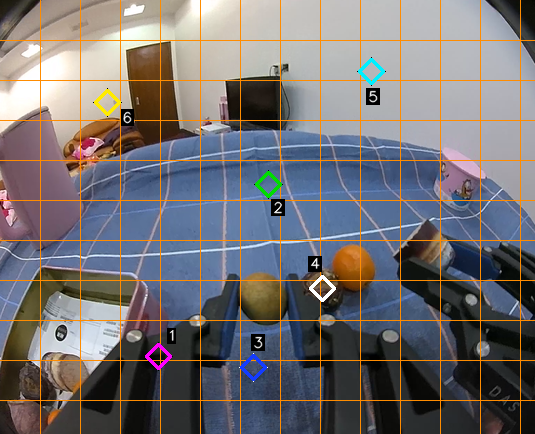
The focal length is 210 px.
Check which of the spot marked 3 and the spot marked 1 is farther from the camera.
The spot marked 3.

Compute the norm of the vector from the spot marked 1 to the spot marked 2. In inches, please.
10.7 inches.

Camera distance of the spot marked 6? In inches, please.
102.2 inches.

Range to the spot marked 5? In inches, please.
33.5 inches.

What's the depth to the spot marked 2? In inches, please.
12.1 inches.

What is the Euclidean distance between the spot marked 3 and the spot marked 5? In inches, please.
51.2 inches.

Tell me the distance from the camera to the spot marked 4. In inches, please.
5.7 inches.

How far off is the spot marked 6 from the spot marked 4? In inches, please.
172.5 inches.

